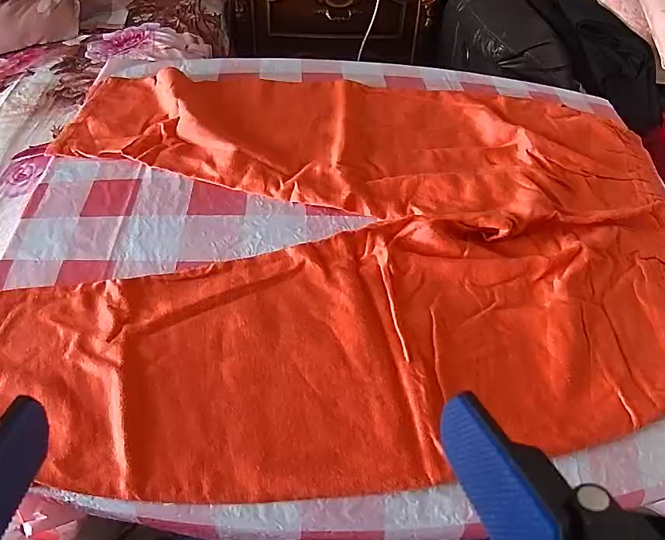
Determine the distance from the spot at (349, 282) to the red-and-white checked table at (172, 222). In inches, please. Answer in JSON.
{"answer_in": 6.8}

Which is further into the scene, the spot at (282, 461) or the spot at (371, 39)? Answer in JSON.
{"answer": "spot at (371, 39)"}

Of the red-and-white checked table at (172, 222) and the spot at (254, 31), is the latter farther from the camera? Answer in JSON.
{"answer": true}

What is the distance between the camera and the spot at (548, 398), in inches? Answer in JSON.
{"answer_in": 13.4}

